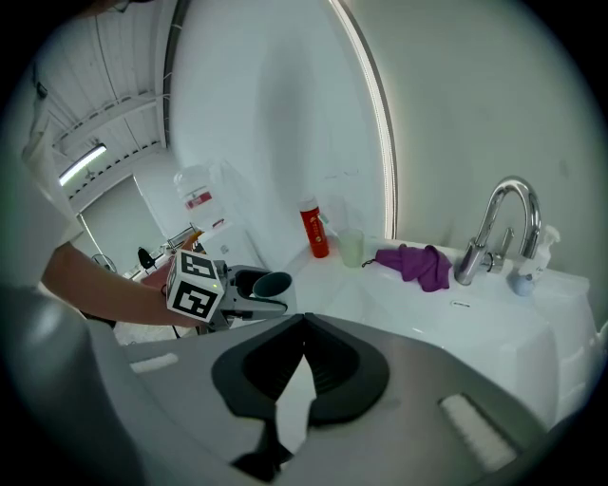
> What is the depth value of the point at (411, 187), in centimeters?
It's about 38.4cm away.
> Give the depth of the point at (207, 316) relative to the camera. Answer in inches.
Around 6.7in.
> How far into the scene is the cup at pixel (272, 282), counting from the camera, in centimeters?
About 29.9cm.
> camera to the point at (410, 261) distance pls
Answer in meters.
Roughly 0.299m.
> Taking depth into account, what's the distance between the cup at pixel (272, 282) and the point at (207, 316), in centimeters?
Approximately 14.8cm.
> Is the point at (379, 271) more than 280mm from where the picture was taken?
yep
